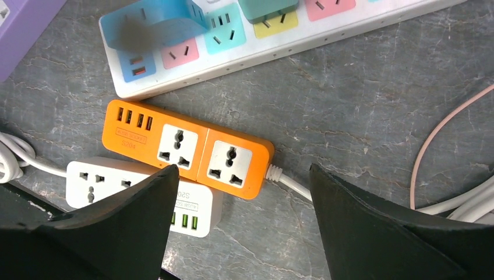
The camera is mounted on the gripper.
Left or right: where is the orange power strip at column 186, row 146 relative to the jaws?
Left
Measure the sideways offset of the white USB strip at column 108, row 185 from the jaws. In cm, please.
Left 13.2 centimeters
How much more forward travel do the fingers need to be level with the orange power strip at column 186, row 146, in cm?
5.4 centimeters
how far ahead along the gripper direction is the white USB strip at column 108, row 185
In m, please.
0.038 meters
